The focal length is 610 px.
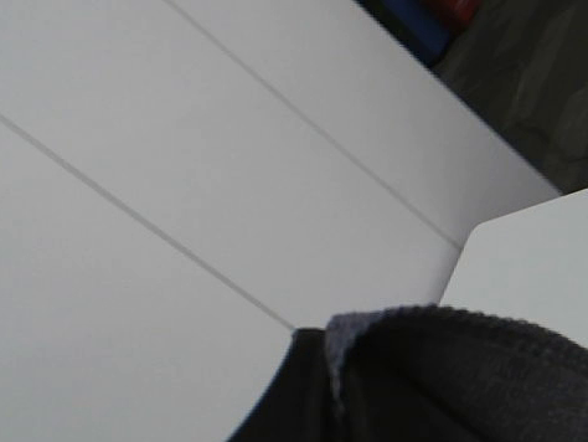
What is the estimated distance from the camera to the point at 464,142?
1499mm

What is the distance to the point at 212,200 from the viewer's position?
1.119 m

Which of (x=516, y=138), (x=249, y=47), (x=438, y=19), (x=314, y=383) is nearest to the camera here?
(x=314, y=383)

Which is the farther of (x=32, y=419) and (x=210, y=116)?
(x=210, y=116)

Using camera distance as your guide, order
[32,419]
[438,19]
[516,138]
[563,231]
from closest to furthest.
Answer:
[32,419]
[563,231]
[516,138]
[438,19]

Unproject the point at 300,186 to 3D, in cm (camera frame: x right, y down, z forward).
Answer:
(1.4, -6.8, 122.0)

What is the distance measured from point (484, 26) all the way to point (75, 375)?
13.590 feet

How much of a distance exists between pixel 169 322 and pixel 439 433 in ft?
3.155

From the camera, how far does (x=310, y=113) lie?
1305 mm

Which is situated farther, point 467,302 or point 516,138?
point 516,138

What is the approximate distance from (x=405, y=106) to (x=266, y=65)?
362mm

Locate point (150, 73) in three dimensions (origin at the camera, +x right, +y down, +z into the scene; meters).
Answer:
(-0.267, -0.275, 1.162)

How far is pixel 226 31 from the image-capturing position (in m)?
1.279

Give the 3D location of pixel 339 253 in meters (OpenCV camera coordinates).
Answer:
(0.089, 0.065, 1.200)

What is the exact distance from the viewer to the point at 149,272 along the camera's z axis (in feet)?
3.349

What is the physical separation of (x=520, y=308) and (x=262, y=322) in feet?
1.472

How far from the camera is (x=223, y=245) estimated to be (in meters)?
1.093

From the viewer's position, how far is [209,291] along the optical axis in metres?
1.052

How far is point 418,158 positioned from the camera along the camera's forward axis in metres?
1.396

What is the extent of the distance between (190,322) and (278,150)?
15.64 inches

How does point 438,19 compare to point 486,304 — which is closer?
point 486,304

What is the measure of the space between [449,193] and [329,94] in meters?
0.358

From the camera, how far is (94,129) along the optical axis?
1.071 m
